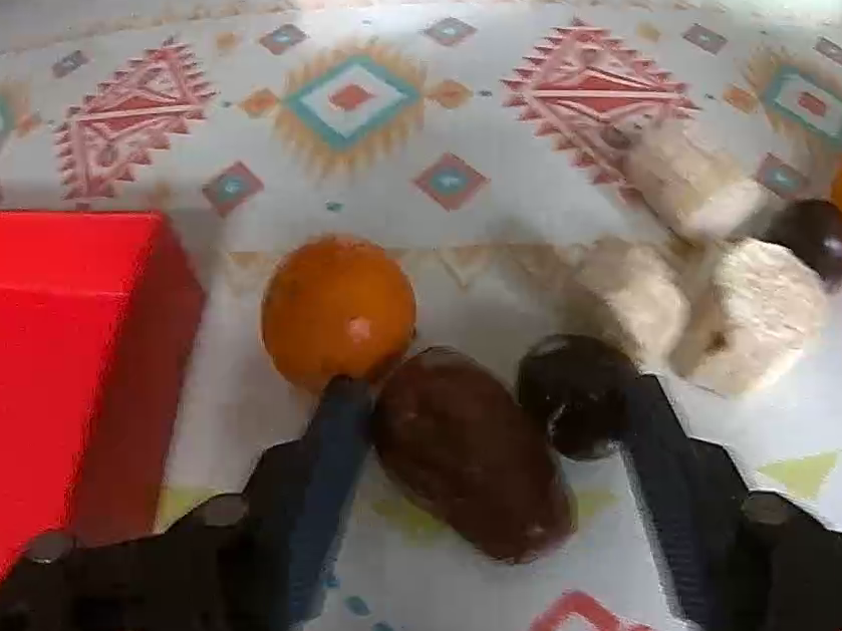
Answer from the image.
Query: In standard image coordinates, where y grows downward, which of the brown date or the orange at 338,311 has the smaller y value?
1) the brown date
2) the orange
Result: 2) the orange
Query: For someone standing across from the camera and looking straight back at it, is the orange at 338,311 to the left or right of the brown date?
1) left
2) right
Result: 2) right
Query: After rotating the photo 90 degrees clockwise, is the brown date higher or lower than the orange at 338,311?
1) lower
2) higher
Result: 1) lower
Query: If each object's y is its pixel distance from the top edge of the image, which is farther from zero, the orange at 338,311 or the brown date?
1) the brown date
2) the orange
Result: 1) the brown date
